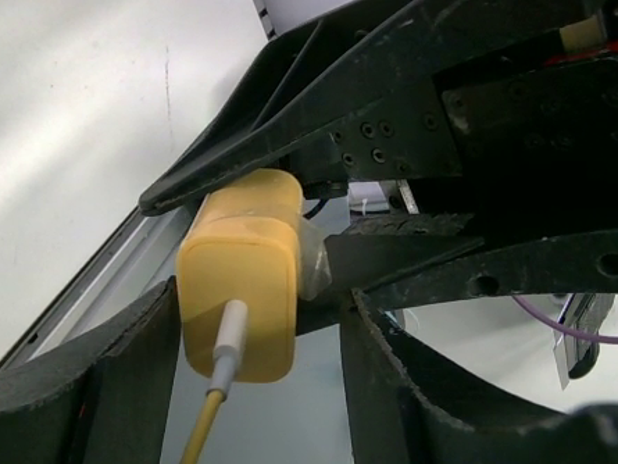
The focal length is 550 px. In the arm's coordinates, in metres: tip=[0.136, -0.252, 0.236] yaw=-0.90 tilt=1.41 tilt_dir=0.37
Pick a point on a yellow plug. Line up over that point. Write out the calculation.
Yellow plug: at (239, 252)
Going straight down, the gripper lands at: (261, 296)
Offset right in the picture ≈ -0.028 m
Offset up in the picture ≈ 0.003 m
Picture right, in the arm's axes = (cos(yaw), sin(yaw)) = (cos(-0.90), sin(-0.90)) = (0.622, -0.783)
Picture up, in the arm's axes = (-sin(yaw), cos(yaw)) = (0.783, 0.622)
Move = offset right · picture right + offset up · picture up = -0.028 · (0.622, -0.783) + 0.003 · (0.783, 0.622) = (-0.015, 0.024) m
New position = tip + move = (0.136, -0.252) + (-0.015, 0.024) = (0.121, -0.228) m
Length of the move = √((-0.015)² + 0.024²) = 0.028 m
Lined up before the move (within 0.02 m)? 0.028 ≥ 0.02, so no
